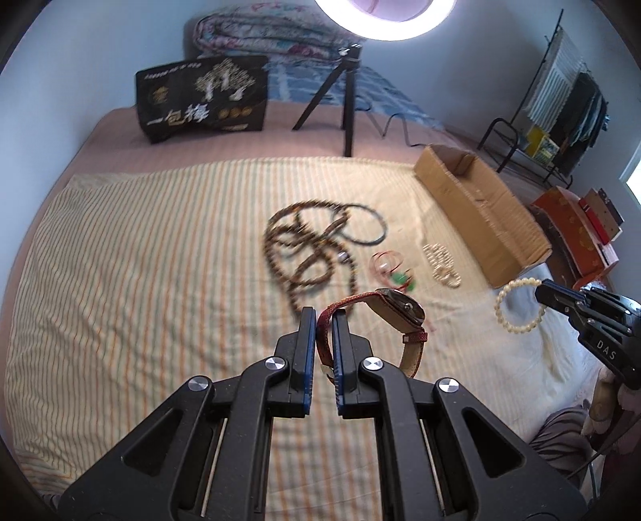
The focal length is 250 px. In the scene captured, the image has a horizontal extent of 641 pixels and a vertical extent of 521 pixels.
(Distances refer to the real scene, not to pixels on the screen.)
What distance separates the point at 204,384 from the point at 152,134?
43.2 cm

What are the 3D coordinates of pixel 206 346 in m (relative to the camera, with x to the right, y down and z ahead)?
(-0.098, 0.079, 0.182)

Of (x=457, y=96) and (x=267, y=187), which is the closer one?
(x=267, y=187)

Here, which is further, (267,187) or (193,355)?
(267,187)

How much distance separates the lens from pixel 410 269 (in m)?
0.276

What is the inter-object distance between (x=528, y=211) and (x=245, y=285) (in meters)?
1.861

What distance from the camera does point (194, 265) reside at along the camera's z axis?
0.222 meters

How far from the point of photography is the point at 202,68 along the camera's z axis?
0.279 m

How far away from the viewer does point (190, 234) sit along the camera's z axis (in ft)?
0.790

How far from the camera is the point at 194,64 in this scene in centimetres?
26.8

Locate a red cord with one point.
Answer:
[386, 260]

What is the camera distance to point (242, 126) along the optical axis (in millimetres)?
377

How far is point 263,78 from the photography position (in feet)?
1.087

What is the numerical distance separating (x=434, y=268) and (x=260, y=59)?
418 mm

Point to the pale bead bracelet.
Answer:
[516,307]

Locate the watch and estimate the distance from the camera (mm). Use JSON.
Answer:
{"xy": [396, 307], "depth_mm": 119}

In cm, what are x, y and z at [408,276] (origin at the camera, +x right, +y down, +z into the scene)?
(9.9, 2.6, 26.8)

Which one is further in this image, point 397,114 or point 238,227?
point 397,114

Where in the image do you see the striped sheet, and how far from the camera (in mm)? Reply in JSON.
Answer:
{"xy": [140, 281], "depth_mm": 196}

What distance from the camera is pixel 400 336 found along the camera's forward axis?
0.224 m

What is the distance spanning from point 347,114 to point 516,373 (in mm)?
464
